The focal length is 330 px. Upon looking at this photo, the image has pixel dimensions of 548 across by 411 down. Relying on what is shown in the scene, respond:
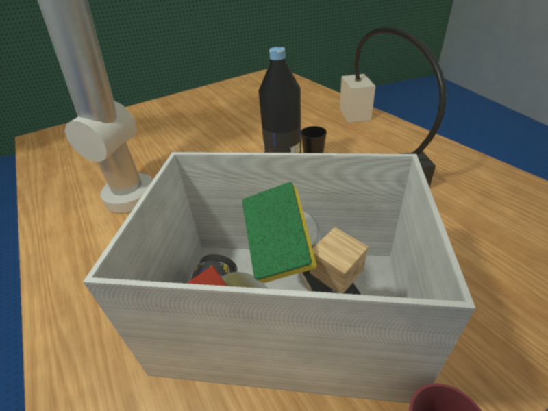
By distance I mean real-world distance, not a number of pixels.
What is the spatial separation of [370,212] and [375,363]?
0.26 metres

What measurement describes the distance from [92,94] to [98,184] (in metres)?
0.32

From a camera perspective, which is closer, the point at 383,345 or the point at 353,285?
the point at 383,345

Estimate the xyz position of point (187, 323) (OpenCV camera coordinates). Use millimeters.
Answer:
(-97, 133, 375)

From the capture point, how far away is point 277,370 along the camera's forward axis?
0.42m

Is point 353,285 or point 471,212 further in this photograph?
point 471,212

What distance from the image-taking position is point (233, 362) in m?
0.42

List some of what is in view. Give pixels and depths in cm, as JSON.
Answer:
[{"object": "sponge", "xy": [277, 233], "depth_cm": 41.6}, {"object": "bottle", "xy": [280, 107], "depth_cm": 67.1}, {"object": "block", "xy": [338, 259], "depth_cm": 40.9}, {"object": "cup", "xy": [314, 142], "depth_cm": 82.3}]

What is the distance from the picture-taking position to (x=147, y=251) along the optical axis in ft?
1.52

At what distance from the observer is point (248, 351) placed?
398 mm

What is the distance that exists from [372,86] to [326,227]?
59.0cm

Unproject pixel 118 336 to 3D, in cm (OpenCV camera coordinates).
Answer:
(-25.1, 21.2, 53.8)

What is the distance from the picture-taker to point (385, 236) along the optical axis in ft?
1.95

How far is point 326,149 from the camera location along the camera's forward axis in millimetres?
943

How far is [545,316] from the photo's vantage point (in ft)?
1.70

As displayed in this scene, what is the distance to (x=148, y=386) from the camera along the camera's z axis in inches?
18.67

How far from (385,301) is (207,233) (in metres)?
0.42

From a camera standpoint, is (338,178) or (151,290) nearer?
(151,290)
